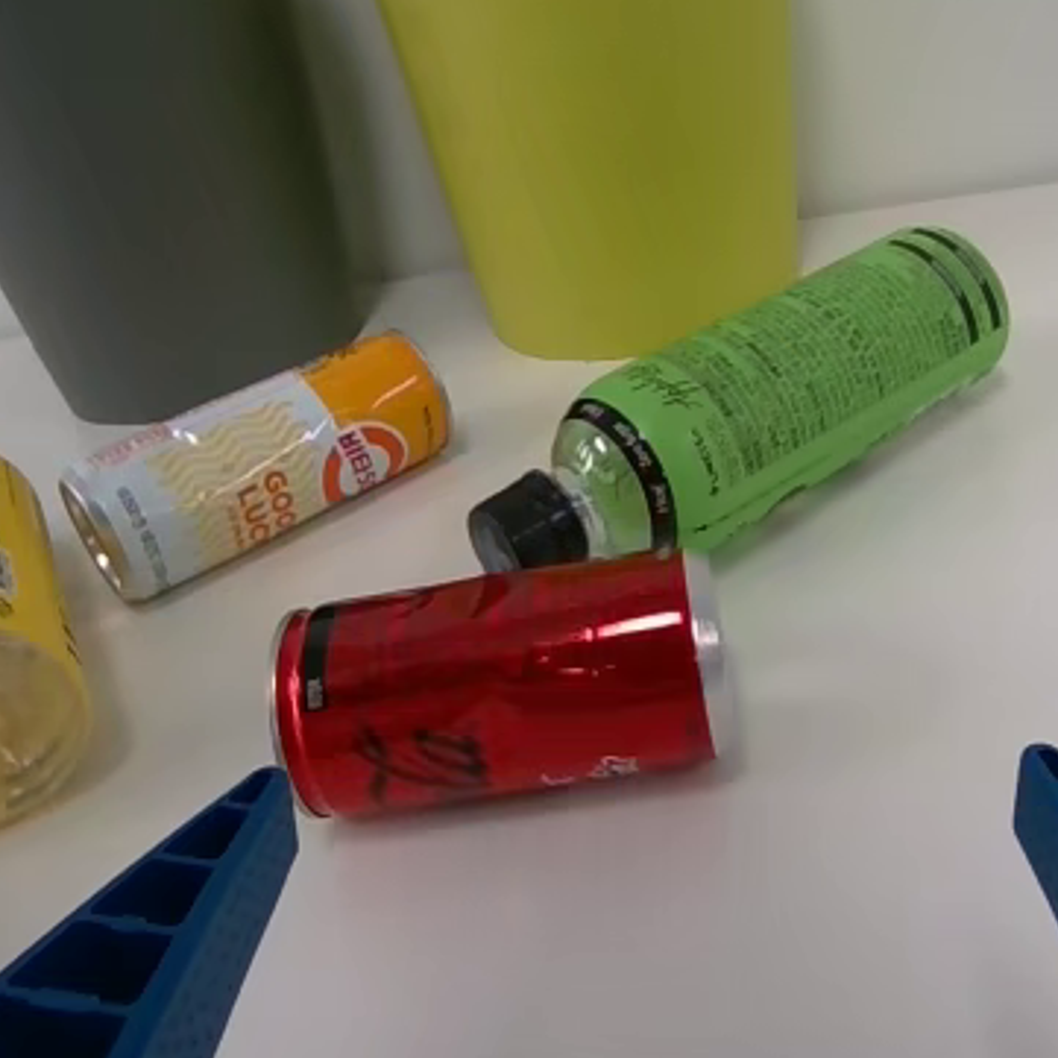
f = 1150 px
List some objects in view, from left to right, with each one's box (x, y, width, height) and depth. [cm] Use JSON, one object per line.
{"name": "orange and white can", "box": [59, 331, 392, 270], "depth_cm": 38.3}
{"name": "red soda can", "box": [270, 554, 460, 264], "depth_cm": 25.8}
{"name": "green plastic bottle", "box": [469, 229, 539, 342], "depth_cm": 33.2}

